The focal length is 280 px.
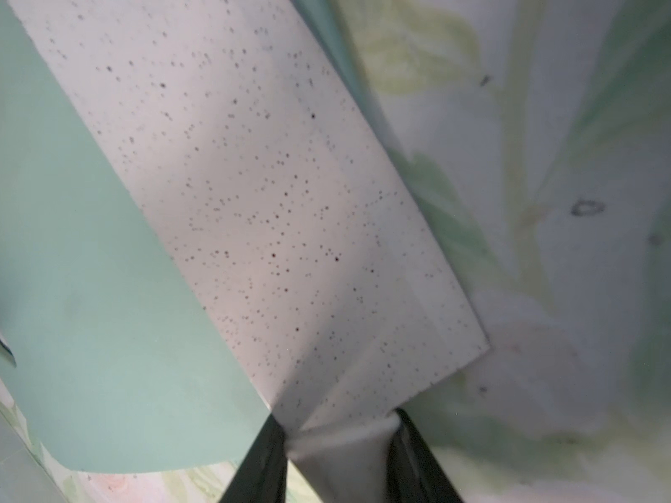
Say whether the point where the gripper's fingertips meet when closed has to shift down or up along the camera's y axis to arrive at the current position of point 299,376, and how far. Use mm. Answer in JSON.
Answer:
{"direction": "up", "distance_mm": 19}

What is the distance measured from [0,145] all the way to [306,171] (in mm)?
178

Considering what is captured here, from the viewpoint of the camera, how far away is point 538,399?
0.255 feet

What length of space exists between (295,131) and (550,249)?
70mm

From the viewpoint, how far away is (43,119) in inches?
4.79

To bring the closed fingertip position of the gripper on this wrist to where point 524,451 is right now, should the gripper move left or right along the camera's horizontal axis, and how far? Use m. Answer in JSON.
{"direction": "right", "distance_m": 0.052}

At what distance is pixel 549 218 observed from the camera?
68mm

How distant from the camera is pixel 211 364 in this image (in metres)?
0.12

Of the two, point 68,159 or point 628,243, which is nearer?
point 628,243

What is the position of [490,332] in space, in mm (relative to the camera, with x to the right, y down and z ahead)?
(42, 21, 78)

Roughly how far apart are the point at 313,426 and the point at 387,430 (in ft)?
0.07

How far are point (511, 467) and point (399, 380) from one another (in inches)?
1.69

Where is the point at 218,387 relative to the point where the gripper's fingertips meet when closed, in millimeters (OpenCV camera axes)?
(-54, 3, 29)

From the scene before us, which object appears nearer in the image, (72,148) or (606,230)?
(606,230)

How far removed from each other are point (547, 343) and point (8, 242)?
0.871 ft

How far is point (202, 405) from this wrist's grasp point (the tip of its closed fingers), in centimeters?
7.6

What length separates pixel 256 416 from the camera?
4.63 inches

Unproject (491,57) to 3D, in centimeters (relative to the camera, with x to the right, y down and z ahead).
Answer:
(3.5, -4.1, 6.5)

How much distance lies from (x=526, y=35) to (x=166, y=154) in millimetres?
92

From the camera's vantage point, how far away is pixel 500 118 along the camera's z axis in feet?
0.22

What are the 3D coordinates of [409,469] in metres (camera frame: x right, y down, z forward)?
(0.018, 0.049, 0.068)

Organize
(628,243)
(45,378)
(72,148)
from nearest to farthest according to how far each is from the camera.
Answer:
(628,243) < (72,148) < (45,378)

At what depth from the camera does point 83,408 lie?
0.18 meters

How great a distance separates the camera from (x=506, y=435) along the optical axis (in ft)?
0.27

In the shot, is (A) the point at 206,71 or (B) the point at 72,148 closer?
(A) the point at 206,71

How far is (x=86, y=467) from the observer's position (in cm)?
20.2

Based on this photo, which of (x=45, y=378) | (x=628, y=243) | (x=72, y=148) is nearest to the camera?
(x=628, y=243)
